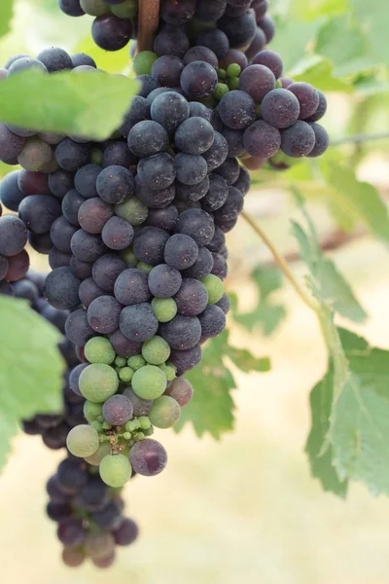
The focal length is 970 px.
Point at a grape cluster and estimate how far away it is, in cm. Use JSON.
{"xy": [74, 476], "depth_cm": 37.7}
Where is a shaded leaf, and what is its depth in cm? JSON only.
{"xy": [217, 387], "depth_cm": 42.6}
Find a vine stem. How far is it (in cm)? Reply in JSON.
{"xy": [280, 262], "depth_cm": 40.4}
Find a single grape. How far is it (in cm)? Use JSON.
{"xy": [98, 382], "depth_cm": 29.5}
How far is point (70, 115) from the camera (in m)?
0.243
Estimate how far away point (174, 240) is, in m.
0.298
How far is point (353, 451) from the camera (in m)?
0.381
